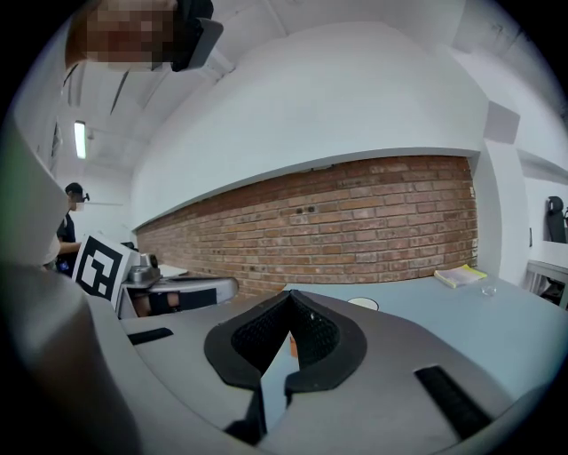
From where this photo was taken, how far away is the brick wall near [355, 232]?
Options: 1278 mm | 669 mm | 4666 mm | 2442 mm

669 mm

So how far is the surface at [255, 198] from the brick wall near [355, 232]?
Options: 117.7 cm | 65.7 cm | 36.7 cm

65.7 cm

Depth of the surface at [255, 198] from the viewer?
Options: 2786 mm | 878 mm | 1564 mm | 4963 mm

878 mm

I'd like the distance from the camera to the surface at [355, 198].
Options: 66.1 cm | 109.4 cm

66.1 cm

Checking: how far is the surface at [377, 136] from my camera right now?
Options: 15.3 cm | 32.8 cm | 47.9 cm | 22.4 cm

47.9 cm

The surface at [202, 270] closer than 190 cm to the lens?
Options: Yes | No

Yes

